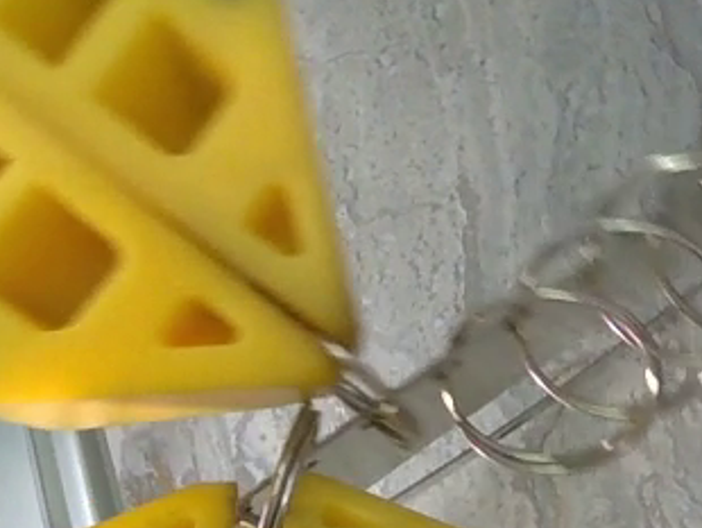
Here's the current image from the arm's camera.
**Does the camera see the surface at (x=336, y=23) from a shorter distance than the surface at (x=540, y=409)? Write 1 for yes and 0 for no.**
0

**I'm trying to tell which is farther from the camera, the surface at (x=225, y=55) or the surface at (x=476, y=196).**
surface at (x=476, y=196)

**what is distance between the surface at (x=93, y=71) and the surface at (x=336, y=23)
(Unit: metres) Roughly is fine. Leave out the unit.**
0.21

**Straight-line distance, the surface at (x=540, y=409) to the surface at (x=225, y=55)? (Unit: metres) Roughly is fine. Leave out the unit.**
0.15

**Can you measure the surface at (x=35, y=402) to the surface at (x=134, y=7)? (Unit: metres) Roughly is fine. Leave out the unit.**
0.04

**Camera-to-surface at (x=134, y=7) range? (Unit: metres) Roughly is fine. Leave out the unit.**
0.08

